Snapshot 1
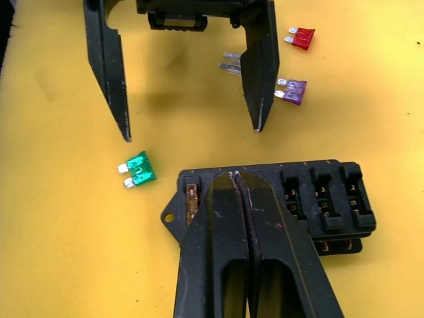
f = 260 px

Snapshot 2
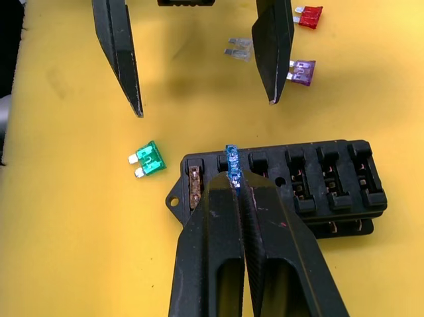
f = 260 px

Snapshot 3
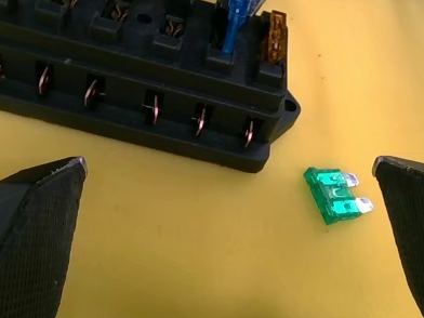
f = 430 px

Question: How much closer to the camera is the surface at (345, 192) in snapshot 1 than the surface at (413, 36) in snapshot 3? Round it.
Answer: 8 centimeters

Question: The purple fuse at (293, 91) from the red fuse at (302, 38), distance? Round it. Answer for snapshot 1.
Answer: 5 centimeters

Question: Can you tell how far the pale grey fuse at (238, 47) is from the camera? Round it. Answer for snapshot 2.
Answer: 18 centimeters

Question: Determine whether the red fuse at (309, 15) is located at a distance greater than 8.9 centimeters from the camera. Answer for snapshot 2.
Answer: yes

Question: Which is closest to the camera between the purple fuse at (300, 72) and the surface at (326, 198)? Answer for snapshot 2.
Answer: the surface at (326, 198)

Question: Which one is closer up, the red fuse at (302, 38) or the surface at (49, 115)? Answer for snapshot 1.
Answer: the surface at (49, 115)

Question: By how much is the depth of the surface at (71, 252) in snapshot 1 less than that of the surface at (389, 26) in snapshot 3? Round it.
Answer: 7 centimeters

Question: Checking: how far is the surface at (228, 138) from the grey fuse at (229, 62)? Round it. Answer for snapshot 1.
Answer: 6 centimeters

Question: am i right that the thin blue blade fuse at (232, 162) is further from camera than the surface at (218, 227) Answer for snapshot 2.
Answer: yes

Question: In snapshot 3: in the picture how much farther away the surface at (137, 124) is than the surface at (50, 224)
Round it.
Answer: 5 centimeters

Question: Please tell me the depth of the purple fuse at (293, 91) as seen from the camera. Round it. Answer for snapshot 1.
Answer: 17 centimeters

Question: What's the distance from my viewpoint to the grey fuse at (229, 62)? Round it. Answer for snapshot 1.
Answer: 18 centimeters

